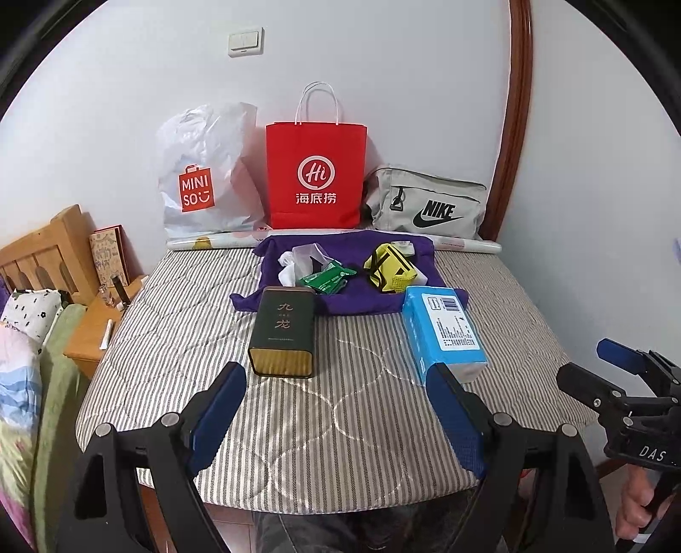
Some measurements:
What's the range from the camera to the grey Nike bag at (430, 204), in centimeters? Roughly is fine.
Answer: 60 centimeters.
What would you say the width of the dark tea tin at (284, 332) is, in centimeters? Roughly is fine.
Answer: 8 centimeters.
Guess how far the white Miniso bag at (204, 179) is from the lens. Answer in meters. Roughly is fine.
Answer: 0.47 meters.
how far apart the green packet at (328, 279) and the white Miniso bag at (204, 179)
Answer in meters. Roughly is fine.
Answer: 0.35 meters.
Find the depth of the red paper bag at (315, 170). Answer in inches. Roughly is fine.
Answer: 22 inches.
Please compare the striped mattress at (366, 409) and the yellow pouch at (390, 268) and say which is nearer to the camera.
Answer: The striped mattress.
